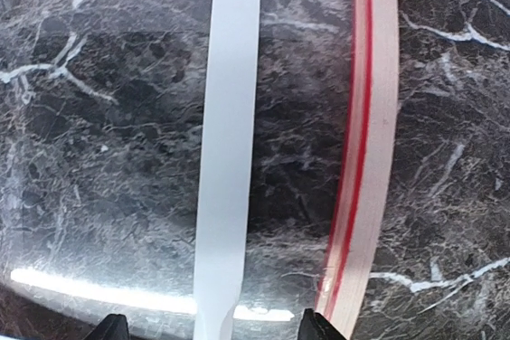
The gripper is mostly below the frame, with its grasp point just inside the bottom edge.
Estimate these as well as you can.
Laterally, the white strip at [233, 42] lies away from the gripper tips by 11 millimetres to the right.
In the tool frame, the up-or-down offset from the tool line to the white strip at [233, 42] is 83 millimetres up.
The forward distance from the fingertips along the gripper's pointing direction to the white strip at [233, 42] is 111 millimetres.
